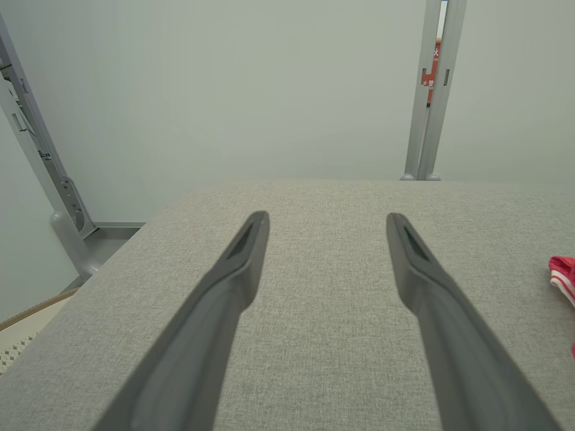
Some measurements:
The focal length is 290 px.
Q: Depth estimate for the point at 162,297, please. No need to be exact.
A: Looks like 28 centimeters.
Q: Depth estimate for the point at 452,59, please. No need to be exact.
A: Looks like 60 centimeters.
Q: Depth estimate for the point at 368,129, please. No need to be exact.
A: Looks like 71 centimeters.
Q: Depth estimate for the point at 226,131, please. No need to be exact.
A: Looks like 76 centimeters.
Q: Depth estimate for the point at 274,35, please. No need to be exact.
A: Looks like 63 centimeters.
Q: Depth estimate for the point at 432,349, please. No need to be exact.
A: Looks like 7 centimeters.
